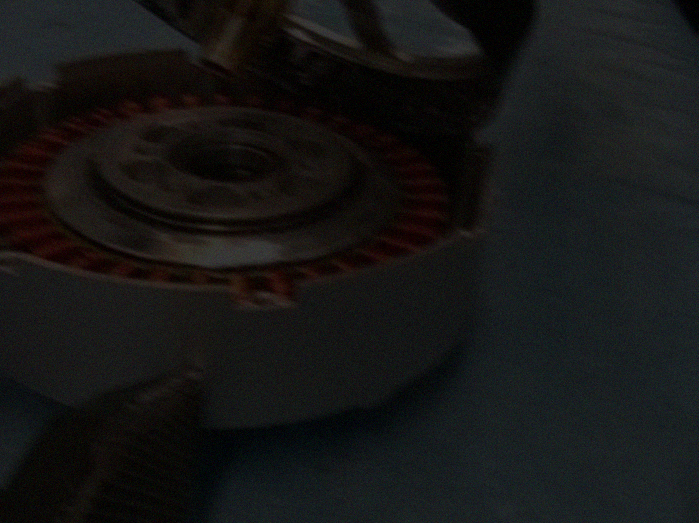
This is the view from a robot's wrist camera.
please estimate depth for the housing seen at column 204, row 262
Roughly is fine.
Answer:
The camera is 11 centimetres from the housing seen at column 204, row 262.
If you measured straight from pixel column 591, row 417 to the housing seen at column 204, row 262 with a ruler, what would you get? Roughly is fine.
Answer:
It's about 7 centimetres.
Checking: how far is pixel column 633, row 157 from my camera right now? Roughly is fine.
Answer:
The depth is 23 centimetres.
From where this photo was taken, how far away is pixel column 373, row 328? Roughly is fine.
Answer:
Maybe 11 centimetres.
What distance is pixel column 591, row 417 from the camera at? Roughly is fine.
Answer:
13 centimetres from the camera.
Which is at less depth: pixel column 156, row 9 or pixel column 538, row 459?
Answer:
It's pixel column 538, row 459.
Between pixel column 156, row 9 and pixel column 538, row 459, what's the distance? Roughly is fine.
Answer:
It comes to 10 centimetres.
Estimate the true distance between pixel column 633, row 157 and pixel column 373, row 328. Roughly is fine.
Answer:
15 centimetres
